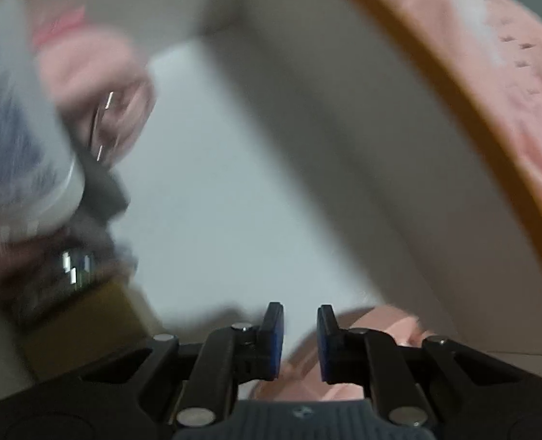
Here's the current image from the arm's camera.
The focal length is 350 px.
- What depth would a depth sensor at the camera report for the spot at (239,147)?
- 22.5 cm
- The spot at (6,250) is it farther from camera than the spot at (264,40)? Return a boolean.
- false
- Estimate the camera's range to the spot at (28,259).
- 11.9 cm
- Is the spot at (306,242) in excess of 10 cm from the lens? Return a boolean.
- true
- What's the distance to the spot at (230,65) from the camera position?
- 24.1 cm
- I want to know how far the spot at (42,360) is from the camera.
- 12.7 cm
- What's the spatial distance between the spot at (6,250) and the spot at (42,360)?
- 5.1 cm
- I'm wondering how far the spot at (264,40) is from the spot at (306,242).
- 15.0 cm
